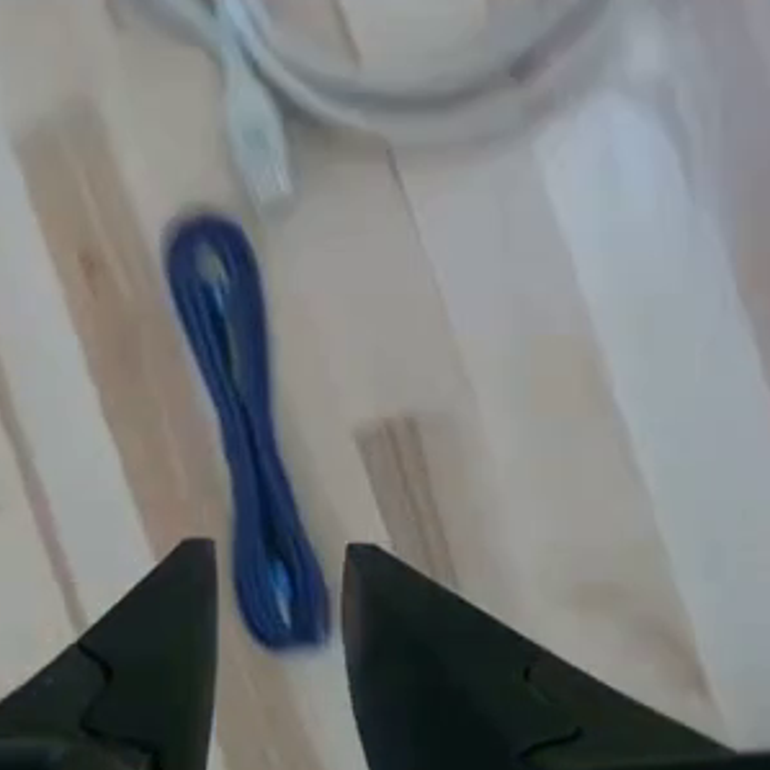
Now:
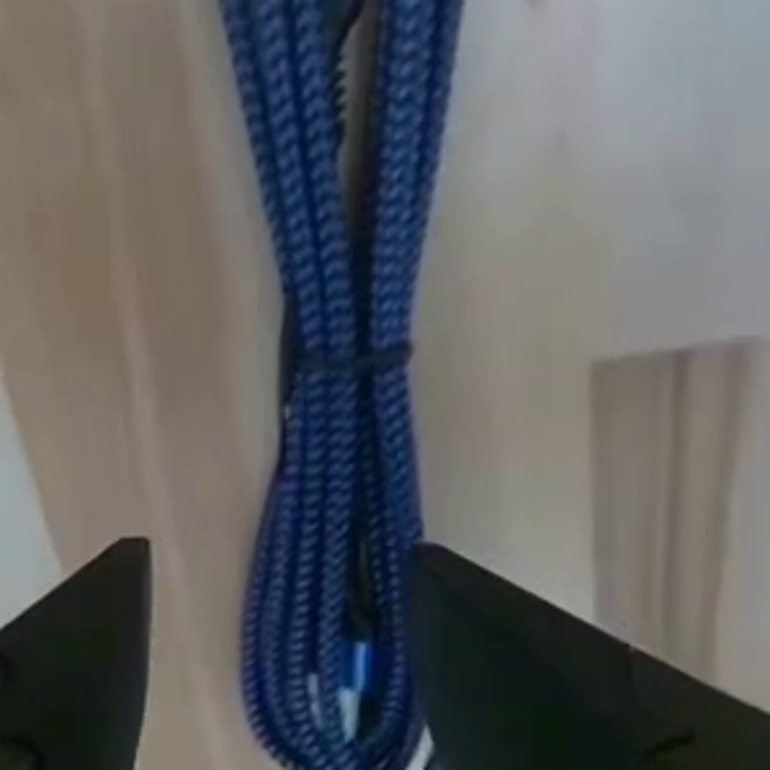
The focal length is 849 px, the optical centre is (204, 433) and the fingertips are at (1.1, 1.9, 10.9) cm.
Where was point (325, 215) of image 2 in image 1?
[227, 389]
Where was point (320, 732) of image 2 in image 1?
[268, 629]
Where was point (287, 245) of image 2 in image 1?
[212, 397]
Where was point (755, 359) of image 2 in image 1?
[419, 424]
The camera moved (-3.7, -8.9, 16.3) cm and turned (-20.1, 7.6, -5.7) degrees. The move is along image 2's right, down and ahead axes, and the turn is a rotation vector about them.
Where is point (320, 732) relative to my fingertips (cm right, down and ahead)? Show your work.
In image 1: (268, 629)
Lens distortion: small
Without the rotation = (268, 629) rotated by (20.1, -7.6, 5.7) degrees = (149, 327)
Disparity in y = 327 − 732 = -405 px
Pixels from centre = 327 − 433 = -106 px
Depth = (focal length × move down − pixels from centre × move ahead) ÷ disparity = (849 × (-8.9) − (-106) × 16.3) ÷ (-405) = (-7556.1 − (-1727.8)) ÷ (-405) = -5828.3 ÷ (-405) = 14.4 cm
Right of the camera = (x − centre x) × depth ÷ focal length = (320 − 204) × 14.4 ÷ 849 = 2.0 cm
Down from the camera = (y − centre y) × depth ÷ focal length = (732 − 433) × 14.4 ÷ 849 = 5.1 cm
Offset = (right, down, depth) − fingertips = (2.0, 5.1, 14.4) − (1.1, 1.9, 10.9) = (0.9, 3.2, 3.5) cm
Between the fingers? no
